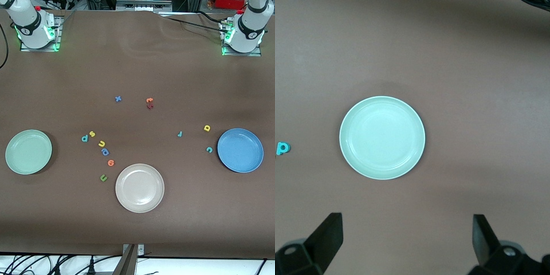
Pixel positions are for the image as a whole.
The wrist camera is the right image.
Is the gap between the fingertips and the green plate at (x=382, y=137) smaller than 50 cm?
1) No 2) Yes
2
